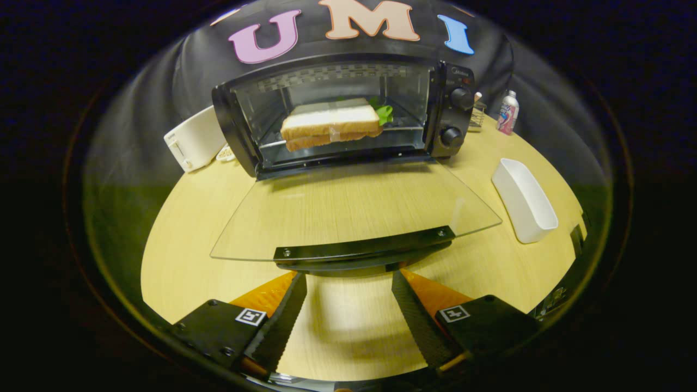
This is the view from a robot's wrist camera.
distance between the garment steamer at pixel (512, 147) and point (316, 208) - Garment steamer not found
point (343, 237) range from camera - 191 mm
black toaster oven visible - Yes
